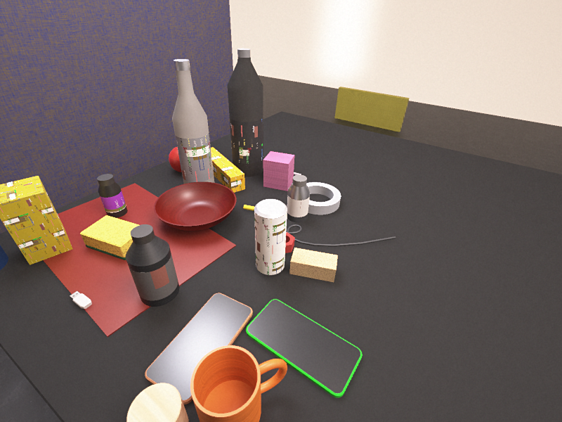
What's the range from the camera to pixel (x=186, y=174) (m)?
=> 0.713 m
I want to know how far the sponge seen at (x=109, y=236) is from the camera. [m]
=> 0.552 m
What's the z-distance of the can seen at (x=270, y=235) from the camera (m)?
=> 0.479 m
